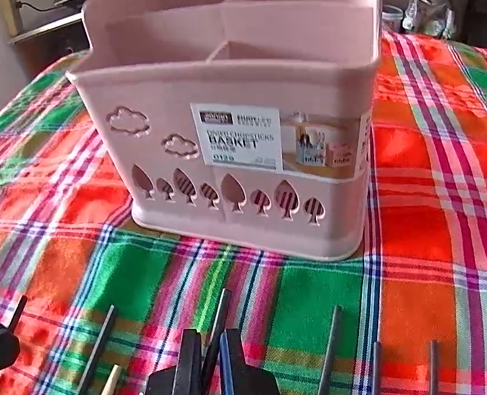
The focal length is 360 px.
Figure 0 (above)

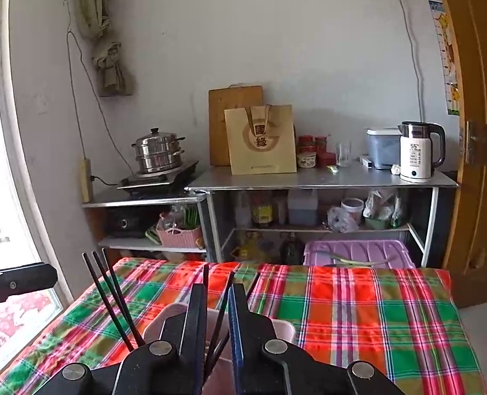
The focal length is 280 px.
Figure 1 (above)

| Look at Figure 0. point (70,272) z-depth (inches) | 8 |
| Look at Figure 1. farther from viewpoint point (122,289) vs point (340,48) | point (340,48) |
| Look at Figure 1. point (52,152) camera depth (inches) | 46 |
